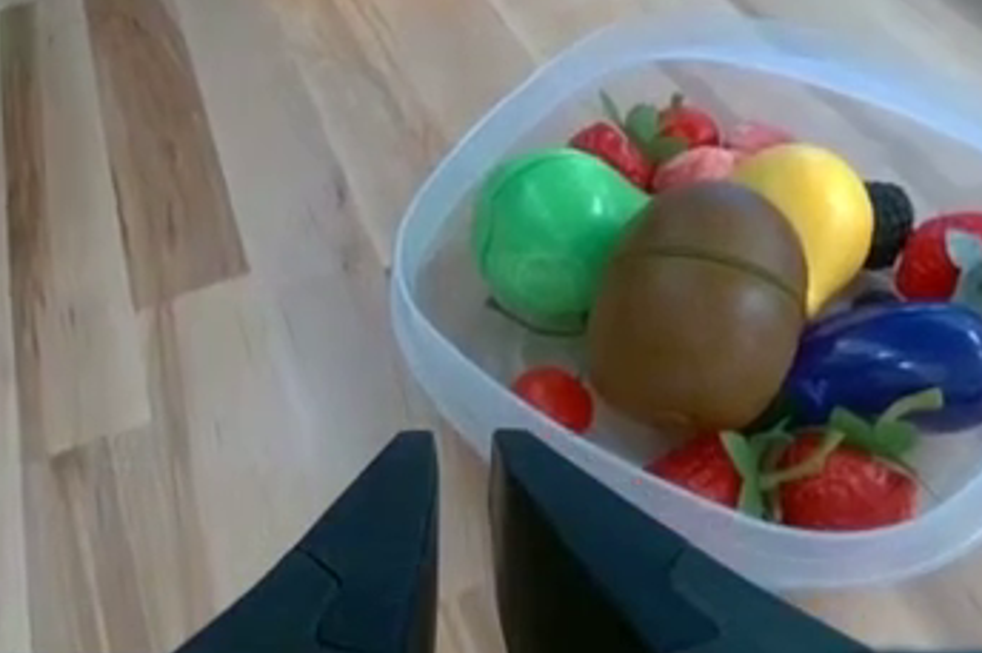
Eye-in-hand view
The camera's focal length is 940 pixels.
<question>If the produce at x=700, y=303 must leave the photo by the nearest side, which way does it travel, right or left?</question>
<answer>right</answer>
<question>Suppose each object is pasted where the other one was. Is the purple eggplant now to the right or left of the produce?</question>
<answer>left</answer>
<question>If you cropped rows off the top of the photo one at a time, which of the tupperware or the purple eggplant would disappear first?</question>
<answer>the tupperware</answer>
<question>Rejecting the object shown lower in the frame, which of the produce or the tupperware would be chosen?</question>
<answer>the tupperware</answer>
